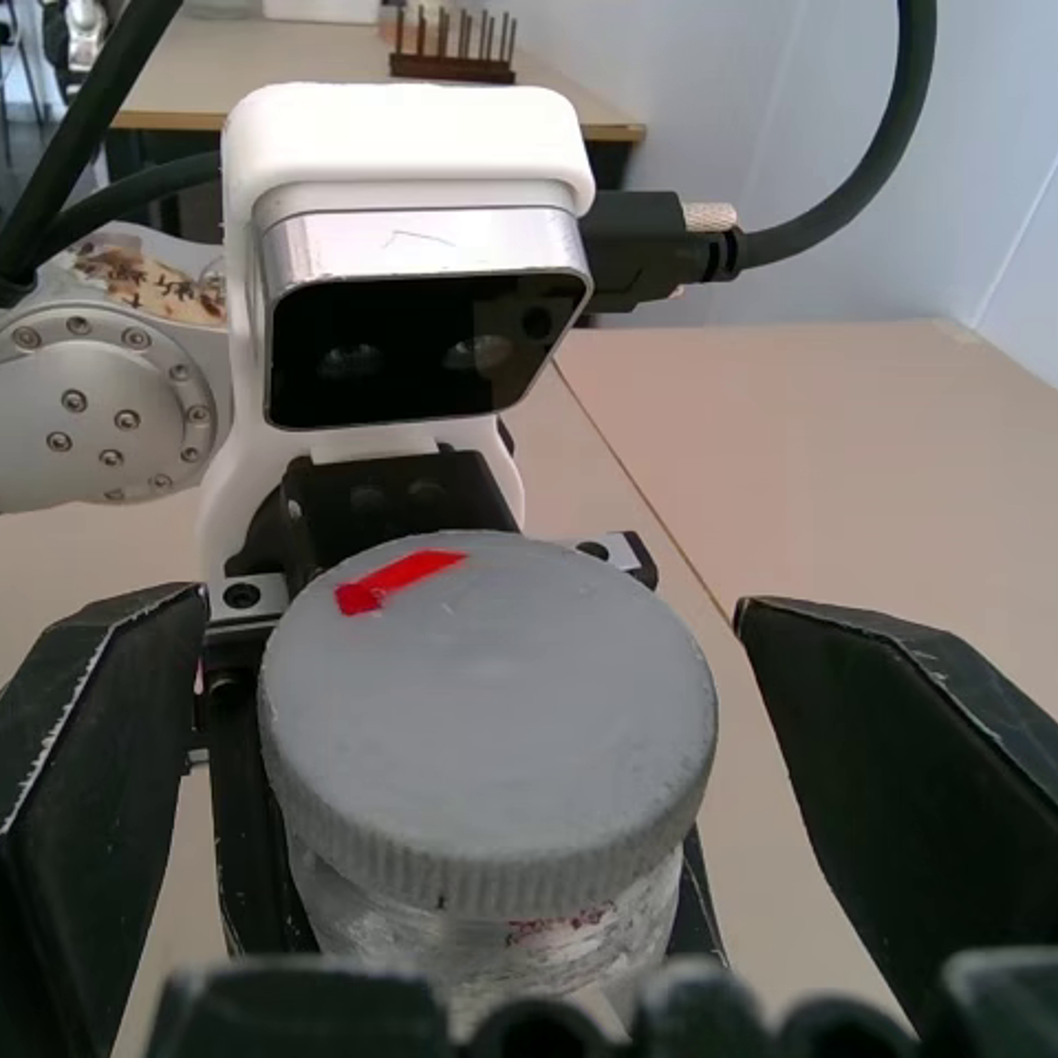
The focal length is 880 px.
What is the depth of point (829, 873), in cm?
8.4
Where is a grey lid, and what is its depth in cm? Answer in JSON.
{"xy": [492, 743], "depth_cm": 8.3}
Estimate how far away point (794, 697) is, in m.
0.089
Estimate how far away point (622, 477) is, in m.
0.529
